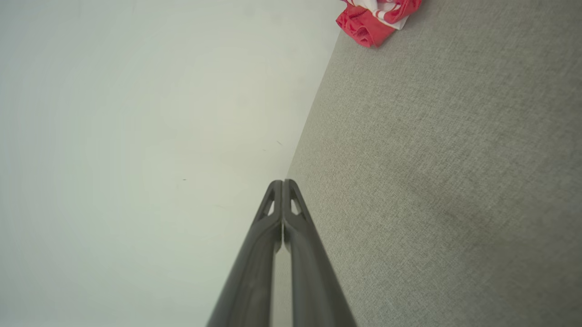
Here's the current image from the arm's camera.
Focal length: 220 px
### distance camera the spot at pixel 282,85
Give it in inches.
22.5

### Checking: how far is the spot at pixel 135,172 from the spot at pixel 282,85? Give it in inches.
17.0

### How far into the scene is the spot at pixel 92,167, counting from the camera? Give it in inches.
20.9

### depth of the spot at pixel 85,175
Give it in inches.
21.1

